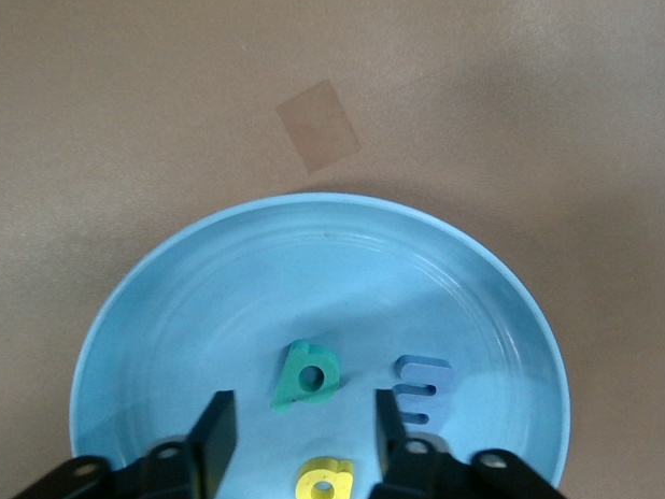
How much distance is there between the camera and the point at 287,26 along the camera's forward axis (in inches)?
6.23

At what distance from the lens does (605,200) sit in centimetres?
17.2

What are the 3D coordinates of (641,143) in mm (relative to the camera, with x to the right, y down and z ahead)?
(125, -43, 168)

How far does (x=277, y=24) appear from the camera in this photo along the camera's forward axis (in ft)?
0.518

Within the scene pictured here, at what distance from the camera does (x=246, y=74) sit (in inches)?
6.34

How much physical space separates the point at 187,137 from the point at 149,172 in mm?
22

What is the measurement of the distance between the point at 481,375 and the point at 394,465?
8.7 centimetres

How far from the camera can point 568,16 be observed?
159 millimetres

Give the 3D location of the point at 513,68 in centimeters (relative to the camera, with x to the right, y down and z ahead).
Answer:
(7.0, -7.1, 16.2)

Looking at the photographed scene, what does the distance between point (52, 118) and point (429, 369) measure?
183 millimetres

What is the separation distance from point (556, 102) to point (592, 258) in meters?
0.067

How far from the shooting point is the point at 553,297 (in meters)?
0.179

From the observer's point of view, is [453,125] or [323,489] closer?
[453,125]

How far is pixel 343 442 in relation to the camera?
0.611ft

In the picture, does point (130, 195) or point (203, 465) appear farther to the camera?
point (130, 195)

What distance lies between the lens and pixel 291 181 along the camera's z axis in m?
0.169
